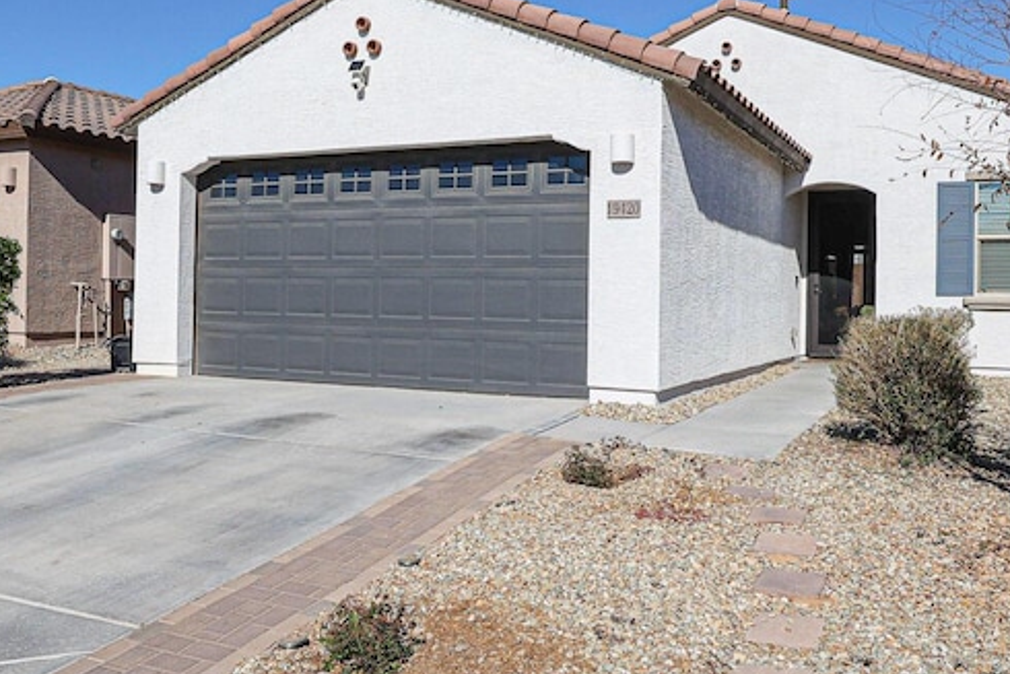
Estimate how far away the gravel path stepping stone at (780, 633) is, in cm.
473.8
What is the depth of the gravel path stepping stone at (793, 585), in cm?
531.6
